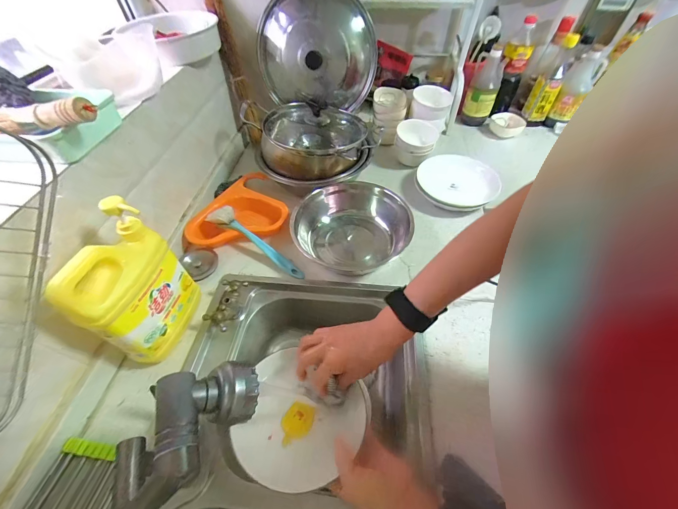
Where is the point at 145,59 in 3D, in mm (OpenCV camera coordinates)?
(-336, -337, 500)

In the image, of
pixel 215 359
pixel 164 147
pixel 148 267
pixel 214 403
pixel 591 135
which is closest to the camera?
pixel 214 403

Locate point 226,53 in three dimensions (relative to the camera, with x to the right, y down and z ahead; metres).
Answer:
(-0.292, -0.519, 0.746)

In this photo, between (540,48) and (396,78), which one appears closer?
(540,48)

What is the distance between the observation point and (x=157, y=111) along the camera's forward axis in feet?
1.81

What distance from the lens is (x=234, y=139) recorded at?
0.85 metres

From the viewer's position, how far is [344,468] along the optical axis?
0.33 meters

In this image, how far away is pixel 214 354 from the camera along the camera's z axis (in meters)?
0.52

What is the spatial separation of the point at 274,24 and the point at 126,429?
0.94m

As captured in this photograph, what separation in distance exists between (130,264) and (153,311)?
0.08 metres

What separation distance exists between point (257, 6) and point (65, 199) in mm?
666

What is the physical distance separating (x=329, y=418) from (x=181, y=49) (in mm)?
725

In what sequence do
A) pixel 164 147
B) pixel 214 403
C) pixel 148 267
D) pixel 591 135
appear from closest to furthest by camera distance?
pixel 214 403 → pixel 591 135 → pixel 148 267 → pixel 164 147

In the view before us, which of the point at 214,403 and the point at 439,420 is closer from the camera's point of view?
the point at 214,403

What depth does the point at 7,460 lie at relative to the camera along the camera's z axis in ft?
1.15

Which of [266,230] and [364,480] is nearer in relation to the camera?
[364,480]

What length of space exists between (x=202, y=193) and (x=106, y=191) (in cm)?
26.3

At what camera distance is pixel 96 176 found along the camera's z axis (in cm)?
43.6

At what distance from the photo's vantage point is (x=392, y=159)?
2.871ft

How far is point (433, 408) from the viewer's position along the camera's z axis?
43.8 cm

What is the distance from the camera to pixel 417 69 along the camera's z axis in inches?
38.53

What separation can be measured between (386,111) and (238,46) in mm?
413

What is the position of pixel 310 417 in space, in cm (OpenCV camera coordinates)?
(-3.9, 22.1, 39.0)
